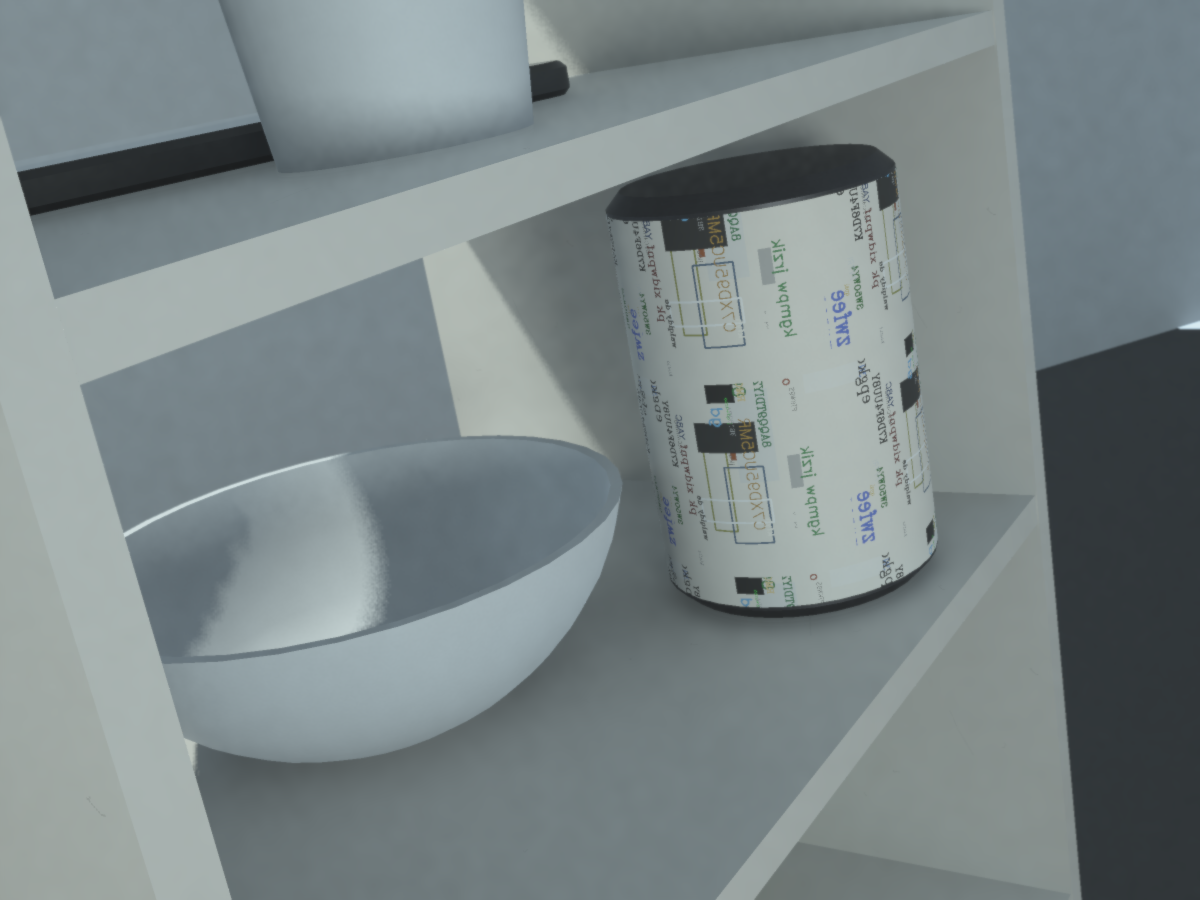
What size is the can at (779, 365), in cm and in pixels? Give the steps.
True span ≈ 12.1 cm
Edges: (745, 155), (821, 613)
Span in the image = sqrt((821 - 745)^2 + (613 - 155)^2) = 464 px
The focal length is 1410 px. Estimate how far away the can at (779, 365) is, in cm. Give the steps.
Depth = focal length * true span / span in the image = 1410 * 12.1 / 464 = 36.8 cm
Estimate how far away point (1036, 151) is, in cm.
421.1
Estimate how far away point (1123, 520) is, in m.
3.18
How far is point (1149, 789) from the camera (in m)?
2.19
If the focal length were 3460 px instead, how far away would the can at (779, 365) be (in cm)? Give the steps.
Depth = focal length * true span / span in the image = 3460 * 12.1 / 464 = 90.2 cm
